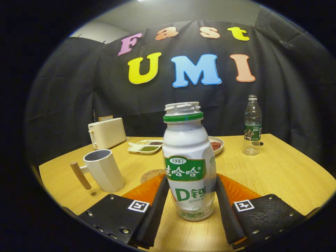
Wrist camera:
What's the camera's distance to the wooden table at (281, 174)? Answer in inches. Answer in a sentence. From the lens, the wooden table at (281, 174) is about 5.6in away.
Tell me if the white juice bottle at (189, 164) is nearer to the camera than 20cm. yes
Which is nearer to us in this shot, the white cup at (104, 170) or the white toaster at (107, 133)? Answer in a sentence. Of the white toaster at (107, 133) and the white cup at (104, 170), the one nearer the lens is the white cup.
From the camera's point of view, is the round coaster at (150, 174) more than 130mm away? yes
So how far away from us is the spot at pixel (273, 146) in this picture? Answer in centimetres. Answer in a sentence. From the lens, the spot at pixel (273, 146) is about 30.9cm away.
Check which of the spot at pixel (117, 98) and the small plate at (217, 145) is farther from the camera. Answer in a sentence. Between the spot at pixel (117, 98) and the small plate at (217, 145), the one lying at greater depth is the spot at pixel (117, 98).
